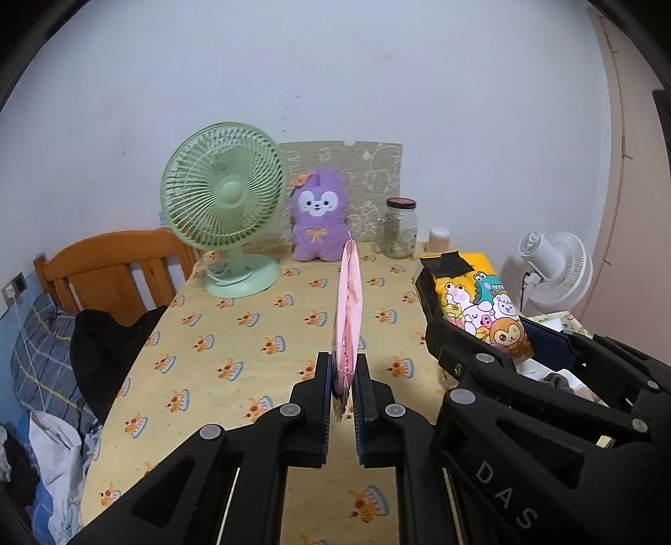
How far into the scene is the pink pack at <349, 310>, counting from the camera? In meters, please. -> 0.107 m.
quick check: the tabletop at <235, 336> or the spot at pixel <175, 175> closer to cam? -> The spot at pixel <175, 175>.
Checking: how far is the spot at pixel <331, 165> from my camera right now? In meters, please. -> 0.599 m.
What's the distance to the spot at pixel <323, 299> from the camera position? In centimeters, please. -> 47.8 cm.
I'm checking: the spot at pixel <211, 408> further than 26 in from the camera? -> No.
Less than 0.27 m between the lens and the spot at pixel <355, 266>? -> Yes.
